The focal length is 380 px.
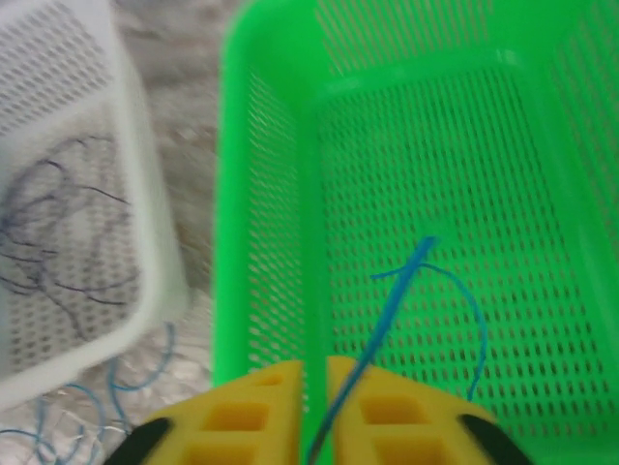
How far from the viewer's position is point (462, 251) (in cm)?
27.5

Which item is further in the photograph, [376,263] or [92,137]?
[92,137]

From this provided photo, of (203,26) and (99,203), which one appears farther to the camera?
(203,26)

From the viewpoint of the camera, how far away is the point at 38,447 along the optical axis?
310mm

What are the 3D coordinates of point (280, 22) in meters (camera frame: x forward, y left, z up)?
(0.287, 0.024, 0.161)

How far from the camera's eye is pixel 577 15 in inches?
9.98

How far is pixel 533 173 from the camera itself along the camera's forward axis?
27.9 centimetres

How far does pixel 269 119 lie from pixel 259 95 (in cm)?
1.8

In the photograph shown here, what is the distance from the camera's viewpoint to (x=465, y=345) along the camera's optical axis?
25.4 centimetres

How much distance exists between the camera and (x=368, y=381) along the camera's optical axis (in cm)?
7.7

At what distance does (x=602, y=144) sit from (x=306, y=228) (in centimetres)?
21.0

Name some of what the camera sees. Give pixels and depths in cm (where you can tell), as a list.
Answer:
- green basket (263, 194): 25.1 cm
- blue cable (394, 310)

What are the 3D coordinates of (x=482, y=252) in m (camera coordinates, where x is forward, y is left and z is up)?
(0.272, -0.124, -0.014)

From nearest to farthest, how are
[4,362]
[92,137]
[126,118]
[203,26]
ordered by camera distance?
1. [126,118]
2. [4,362]
3. [92,137]
4. [203,26]

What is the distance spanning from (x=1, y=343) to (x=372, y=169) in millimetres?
369

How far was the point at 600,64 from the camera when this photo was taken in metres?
0.242

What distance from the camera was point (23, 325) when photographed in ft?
1.132

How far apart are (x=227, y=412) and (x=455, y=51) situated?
1.109ft
